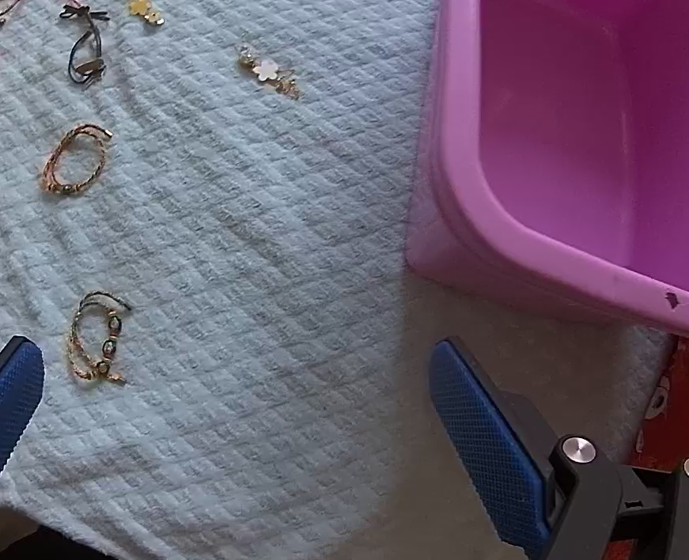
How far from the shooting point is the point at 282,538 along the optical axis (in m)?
0.31

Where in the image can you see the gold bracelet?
(96, 337)

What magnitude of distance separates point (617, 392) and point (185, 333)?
0.34m

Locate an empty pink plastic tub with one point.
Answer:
[621,75]

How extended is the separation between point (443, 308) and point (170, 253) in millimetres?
198

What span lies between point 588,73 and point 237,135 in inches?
12.98

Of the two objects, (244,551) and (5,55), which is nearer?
(244,551)

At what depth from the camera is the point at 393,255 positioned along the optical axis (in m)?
0.35

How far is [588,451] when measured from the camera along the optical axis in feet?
0.27

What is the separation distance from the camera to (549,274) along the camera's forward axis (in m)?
0.16

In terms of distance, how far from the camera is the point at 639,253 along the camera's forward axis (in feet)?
1.16

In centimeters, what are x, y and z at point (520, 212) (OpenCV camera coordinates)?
(13.9, -4.8, 36.0)

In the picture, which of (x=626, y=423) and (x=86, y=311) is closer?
(x=86, y=311)

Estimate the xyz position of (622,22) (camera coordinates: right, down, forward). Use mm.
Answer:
(299, -238, 383)

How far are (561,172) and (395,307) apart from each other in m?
0.18

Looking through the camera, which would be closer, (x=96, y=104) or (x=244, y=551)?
(x=244, y=551)

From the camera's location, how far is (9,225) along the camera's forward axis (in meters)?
0.31

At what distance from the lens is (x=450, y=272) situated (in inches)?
11.21

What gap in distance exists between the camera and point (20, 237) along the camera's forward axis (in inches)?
12.41
